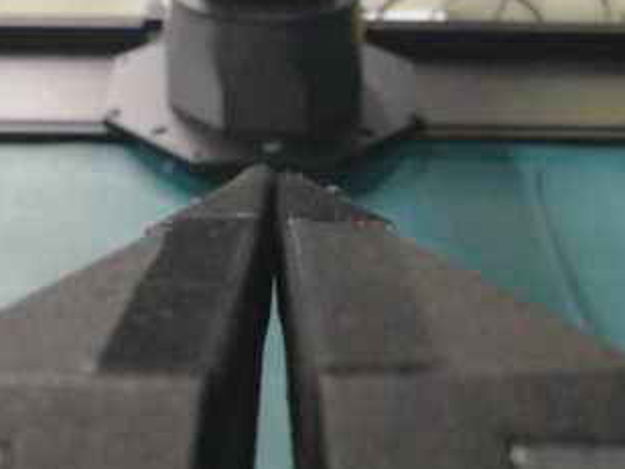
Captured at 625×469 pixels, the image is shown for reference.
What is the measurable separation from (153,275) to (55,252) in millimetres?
610

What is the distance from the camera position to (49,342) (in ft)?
0.306

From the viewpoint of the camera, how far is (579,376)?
8.5 centimetres

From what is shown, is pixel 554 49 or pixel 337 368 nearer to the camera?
pixel 337 368

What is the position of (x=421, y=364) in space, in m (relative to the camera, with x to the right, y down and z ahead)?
(0.007, 0.008, 0.087)

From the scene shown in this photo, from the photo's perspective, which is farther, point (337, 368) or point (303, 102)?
point (303, 102)

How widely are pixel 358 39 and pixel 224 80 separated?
88mm

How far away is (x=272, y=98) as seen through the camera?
0.784 meters

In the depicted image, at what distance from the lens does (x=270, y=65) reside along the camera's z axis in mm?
773

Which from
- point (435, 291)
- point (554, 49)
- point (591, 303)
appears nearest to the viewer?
point (435, 291)

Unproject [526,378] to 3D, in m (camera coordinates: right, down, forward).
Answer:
(0.013, 0.009, 0.084)

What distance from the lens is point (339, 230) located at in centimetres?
12.7

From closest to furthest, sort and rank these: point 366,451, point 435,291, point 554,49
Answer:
point 366,451, point 435,291, point 554,49

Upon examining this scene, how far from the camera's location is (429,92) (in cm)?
88.4

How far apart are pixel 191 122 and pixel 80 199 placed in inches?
3.60

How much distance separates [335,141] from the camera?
31.10 inches

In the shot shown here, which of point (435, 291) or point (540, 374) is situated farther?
point (435, 291)

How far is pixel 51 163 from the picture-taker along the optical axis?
79.0 centimetres

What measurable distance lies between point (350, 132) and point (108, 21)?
24.0cm

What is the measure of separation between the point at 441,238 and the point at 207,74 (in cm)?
17.5

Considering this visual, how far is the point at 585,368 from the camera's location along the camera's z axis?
0.086 metres

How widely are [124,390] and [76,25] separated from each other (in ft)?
2.892

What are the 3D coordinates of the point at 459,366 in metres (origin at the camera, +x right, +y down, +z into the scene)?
(0.010, 0.009, 0.087)
